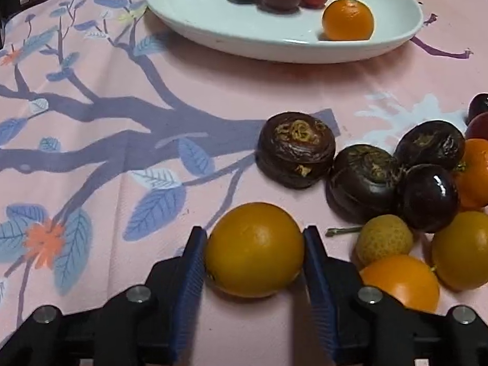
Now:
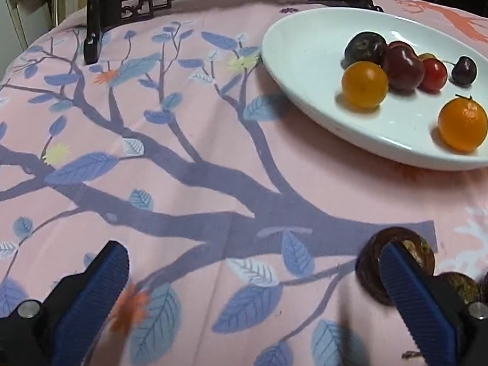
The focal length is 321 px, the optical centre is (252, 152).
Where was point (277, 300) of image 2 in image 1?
[182, 200]
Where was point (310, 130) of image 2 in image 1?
[198, 54]
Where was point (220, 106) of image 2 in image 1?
[113, 53]
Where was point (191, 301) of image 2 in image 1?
[99, 215]
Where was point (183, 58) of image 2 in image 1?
[78, 23]
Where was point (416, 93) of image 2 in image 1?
[300, 10]
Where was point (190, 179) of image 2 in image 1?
[89, 116]
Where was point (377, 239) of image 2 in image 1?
[268, 123]
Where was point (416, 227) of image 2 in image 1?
[312, 114]
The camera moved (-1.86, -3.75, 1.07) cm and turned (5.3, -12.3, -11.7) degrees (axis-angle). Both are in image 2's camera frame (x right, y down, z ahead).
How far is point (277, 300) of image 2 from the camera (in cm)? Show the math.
Same point in image 1: (182, 200)
Lens distortion: too large to triangulate
Depth by eye ≈ 14.2 cm
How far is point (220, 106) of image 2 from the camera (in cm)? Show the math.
Same point in image 1: (113, 53)
Lens distortion: too large to triangulate
Depth by eye ≈ 24.6 cm
